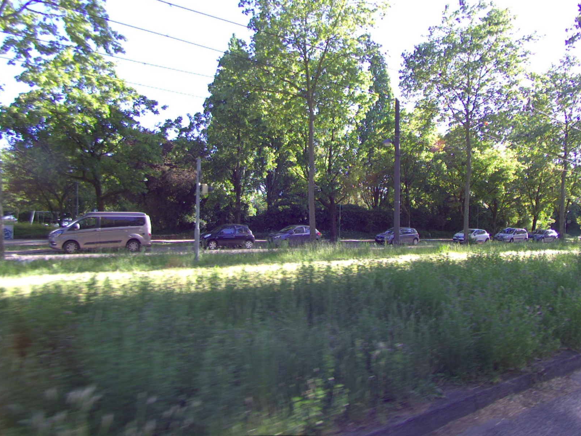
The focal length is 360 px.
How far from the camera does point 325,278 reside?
472 centimetres

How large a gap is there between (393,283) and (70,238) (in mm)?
17896

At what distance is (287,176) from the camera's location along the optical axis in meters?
39.5

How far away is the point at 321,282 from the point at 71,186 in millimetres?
30254

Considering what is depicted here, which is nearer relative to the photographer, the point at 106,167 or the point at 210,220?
the point at 106,167

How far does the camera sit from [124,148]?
23.8 m

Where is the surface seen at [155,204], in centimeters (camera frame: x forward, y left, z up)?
(3182, 1208, 119)

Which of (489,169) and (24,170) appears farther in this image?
(489,169)

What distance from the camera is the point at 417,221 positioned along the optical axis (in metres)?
48.0

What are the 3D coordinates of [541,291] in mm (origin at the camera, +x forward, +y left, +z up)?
(4849, -3364, -950)

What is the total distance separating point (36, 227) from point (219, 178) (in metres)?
15.6

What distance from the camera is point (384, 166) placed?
3798cm

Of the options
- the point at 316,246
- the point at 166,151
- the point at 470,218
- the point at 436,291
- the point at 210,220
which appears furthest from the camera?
the point at 470,218

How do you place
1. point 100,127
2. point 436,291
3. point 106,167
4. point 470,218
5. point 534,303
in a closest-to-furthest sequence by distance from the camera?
1. point 436,291
2. point 534,303
3. point 100,127
4. point 106,167
5. point 470,218

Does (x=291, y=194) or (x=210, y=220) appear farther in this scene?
(x=291, y=194)

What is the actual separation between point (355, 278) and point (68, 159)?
20.2 meters

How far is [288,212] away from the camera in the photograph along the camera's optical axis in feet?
120

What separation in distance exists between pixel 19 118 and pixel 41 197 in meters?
14.4

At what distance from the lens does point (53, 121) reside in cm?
2062

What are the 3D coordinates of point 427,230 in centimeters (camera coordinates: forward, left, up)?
(4658, -1765, -155)

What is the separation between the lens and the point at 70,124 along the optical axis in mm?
18148

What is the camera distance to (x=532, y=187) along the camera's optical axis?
1771 inches

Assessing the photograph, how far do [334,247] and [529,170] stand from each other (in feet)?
139
